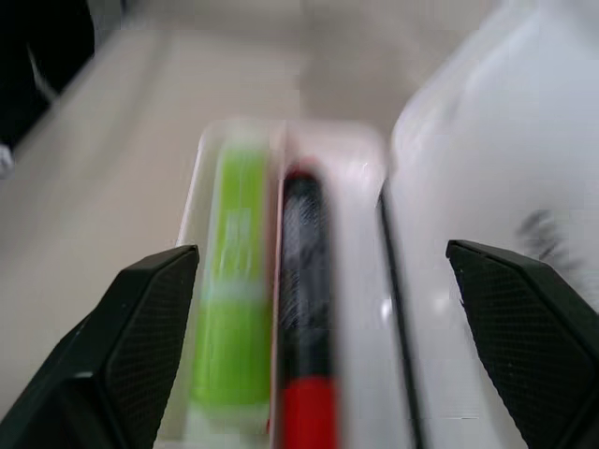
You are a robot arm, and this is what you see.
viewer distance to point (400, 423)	0.131 metres
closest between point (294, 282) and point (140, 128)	point (294, 282)
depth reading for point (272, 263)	0.149 metres
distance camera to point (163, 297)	0.076 metres
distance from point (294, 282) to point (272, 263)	0.014 metres
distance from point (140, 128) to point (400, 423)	0.189 metres
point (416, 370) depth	0.140 metres
